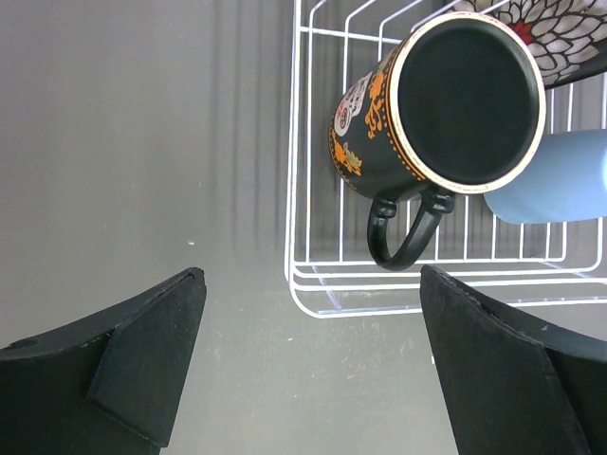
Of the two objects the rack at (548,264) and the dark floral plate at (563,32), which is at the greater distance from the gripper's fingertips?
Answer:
rack
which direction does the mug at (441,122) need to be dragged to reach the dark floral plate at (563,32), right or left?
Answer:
right
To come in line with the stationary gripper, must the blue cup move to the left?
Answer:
yes
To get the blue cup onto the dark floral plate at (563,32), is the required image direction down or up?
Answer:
up
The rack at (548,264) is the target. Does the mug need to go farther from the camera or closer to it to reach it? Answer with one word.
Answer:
farther
